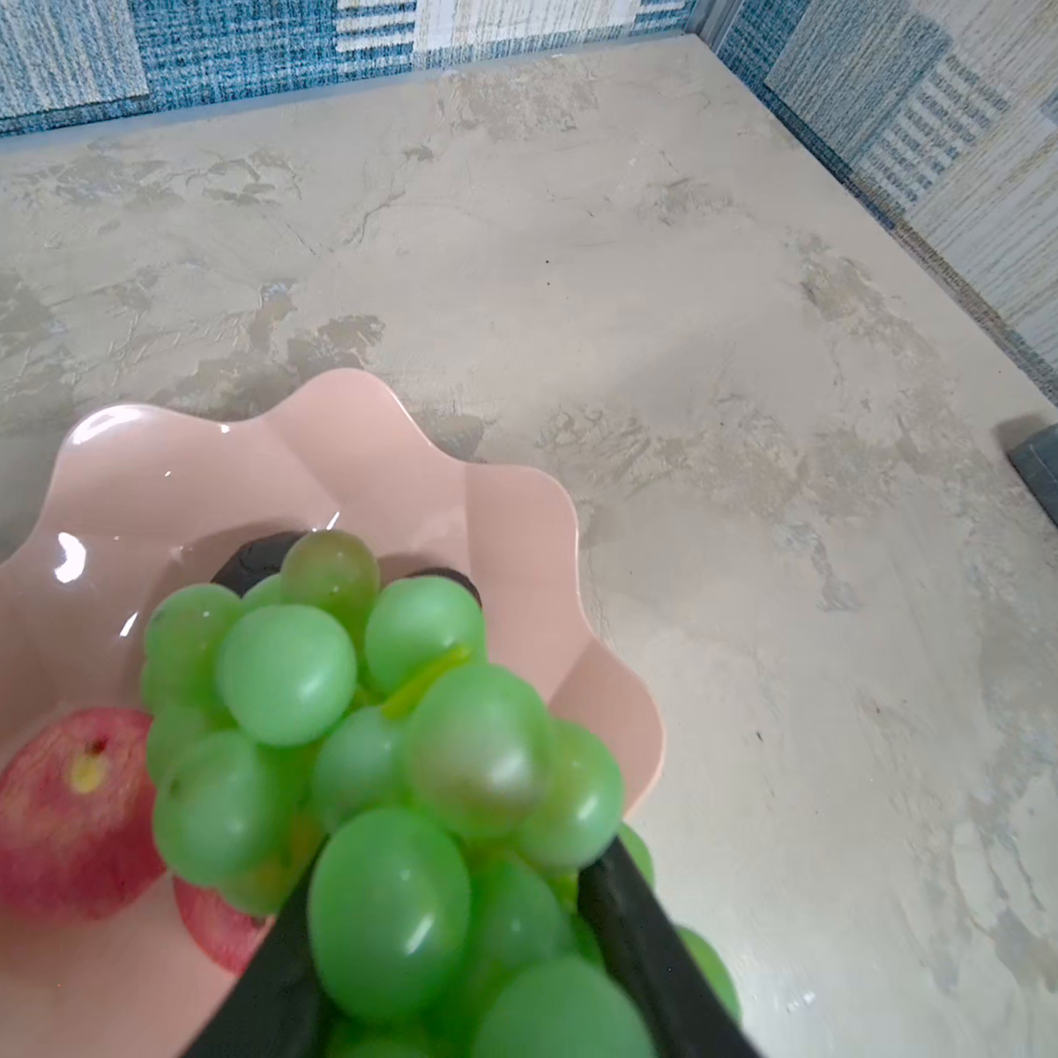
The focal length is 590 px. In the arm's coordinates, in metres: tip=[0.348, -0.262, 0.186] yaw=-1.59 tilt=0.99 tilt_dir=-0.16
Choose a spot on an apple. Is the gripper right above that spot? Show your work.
Apple: pixel (67, 861)
Spot straight below the gripper: (381, 860)
Error right in the picture ≈ -0.090 m
Error up in the picture ≈ 0.000 m
Picture right, in the arm's axes = (cos(yaw), sin(yaw)) = (cos(-1.59), sin(-1.59)) = (-0.019, -1.000)
Picture up, in the arm's axes = (-sin(yaw), cos(yaw)) = (1.000, -0.019)
Move = error right * picture right + error up * picture up = -0.090 * (-0.019, -1.000) + 0.000 * (1.000, -0.019) = (0.002, 0.090) m
Goal = tip + move = (0.348, -0.262) + (0.002, 0.090) = (0.350, -0.172) m
Length of the move = sqrt(0.002^2 + 0.090^2) = 0.090 m
Lined up (within 0.02 m)? 0.090 >= 0.02, so no
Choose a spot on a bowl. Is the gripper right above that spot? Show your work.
Bowl: pixel (20, 648)
Spot straight below the gripper: (381, 860)
Error right in the picture ≈ -0.132 m
Error up in the picture ≈ 0.061 m
Picture right, in the arm's axes = (cos(yaw), sin(yaw)) = (cos(-1.59), sin(-1.59)) = (-0.019, -1.000)
Picture up, in the arm's axes = (-sin(yaw), cos(yaw)) = (1.000, -0.019)
Move = error right * picture right + error up * picture up = -0.132 * (-0.019, -1.000) + 0.061 * (1.000, -0.019) = (0.064, 0.131) m
Goal = tip + move = (0.348, -0.262) + (0.064, 0.131) = (0.412, -0.131) m
Length of the move = sqrt(0.064^2 + 0.131^2) = 0.146 m
Lined up (within 0.02 m)? 0.146 >= 0.02, so no
